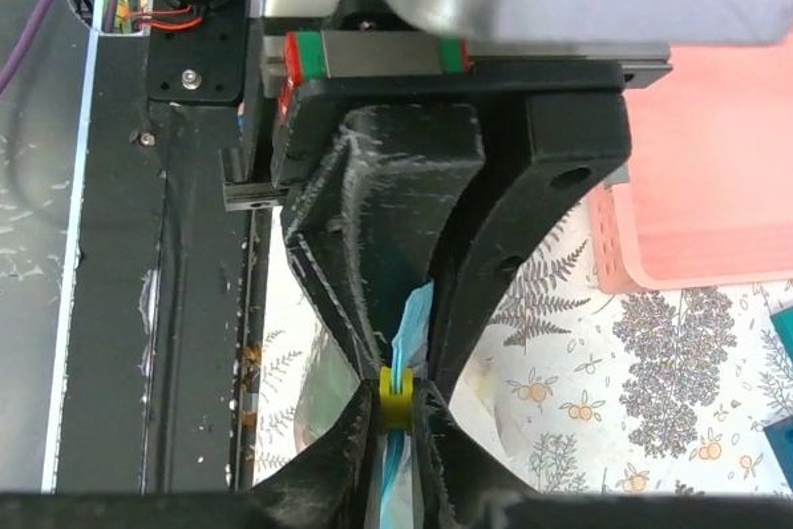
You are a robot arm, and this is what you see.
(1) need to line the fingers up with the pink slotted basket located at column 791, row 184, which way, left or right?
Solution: right
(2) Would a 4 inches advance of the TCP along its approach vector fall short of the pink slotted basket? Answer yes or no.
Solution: yes
